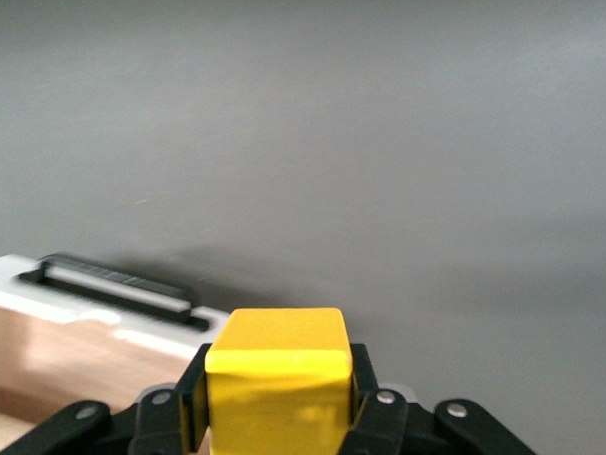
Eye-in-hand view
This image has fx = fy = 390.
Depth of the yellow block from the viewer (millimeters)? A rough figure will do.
126
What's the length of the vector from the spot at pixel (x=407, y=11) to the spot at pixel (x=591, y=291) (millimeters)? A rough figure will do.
394
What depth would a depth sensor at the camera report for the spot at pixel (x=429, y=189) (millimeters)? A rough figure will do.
460
